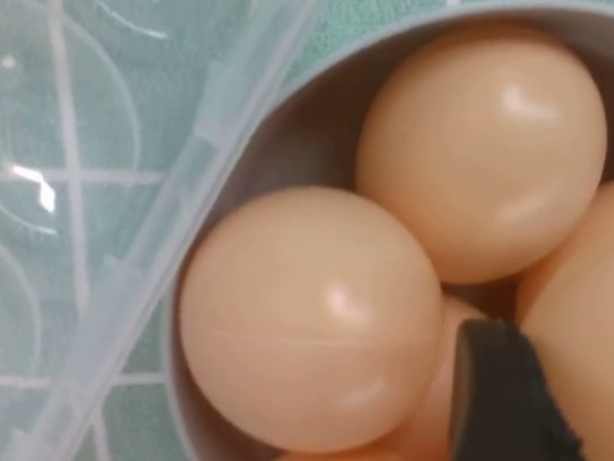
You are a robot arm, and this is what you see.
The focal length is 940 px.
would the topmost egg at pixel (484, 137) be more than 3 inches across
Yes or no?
no
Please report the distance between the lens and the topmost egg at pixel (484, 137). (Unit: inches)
It's 5.7 inches away.
